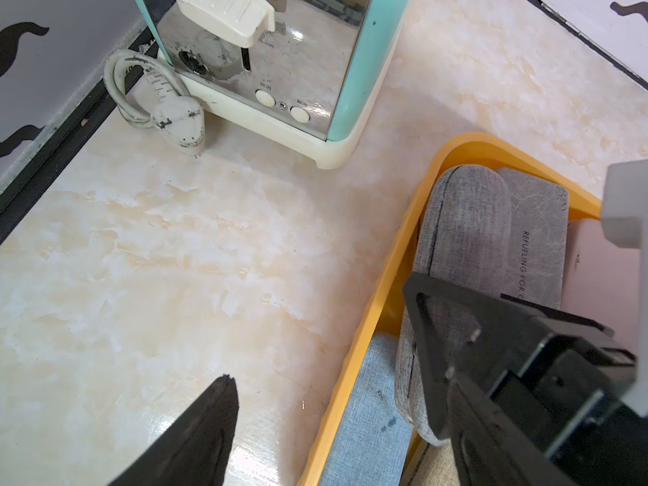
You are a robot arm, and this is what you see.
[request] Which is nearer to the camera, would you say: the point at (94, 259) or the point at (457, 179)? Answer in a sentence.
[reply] The point at (457, 179) is closer to the camera.
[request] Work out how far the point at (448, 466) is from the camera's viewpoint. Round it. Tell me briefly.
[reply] 22 centimetres or so.
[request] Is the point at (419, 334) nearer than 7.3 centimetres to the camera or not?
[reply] nope
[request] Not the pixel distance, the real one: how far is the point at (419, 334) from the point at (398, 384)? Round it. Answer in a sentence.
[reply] That's roughly 5 centimetres.
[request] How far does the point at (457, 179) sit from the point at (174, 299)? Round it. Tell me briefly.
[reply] About 23 centimetres, straight-line.
